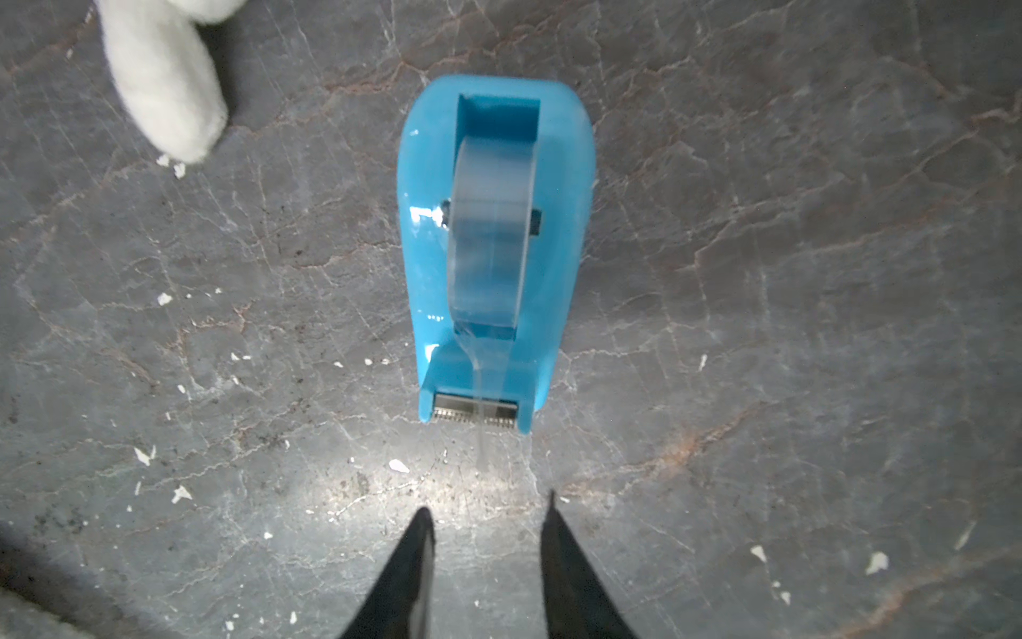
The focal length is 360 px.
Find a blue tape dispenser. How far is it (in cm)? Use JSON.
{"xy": [498, 147], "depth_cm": 9.1}
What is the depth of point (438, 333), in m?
0.120
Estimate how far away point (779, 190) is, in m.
0.129
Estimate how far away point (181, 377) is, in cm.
16.1
